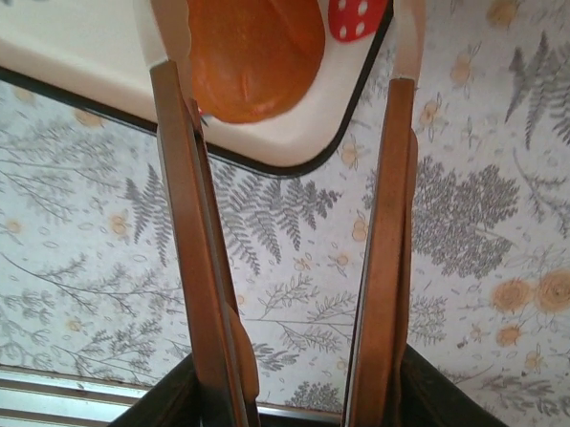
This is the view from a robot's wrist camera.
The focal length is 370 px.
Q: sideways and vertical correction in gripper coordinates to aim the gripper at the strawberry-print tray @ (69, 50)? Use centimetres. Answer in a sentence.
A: The gripper should go 14.7 cm to the left and 7.0 cm up.
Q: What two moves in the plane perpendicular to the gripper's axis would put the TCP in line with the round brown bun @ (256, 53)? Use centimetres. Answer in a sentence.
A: The gripper should go 2.2 cm to the left and 6.8 cm up.
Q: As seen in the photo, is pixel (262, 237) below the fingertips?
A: No.
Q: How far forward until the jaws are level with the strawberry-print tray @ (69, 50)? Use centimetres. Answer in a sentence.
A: The approach-axis offset between the TCP and the strawberry-print tray @ (69, 50) is 19.4 cm.
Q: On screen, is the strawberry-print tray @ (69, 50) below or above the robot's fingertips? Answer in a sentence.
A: In the camera image, the strawberry-print tray @ (69, 50) is above the robot's fingertips.
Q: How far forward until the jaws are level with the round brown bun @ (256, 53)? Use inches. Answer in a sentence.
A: The axial distance from the jaws to the round brown bun @ (256, 53) is 6.0 in.
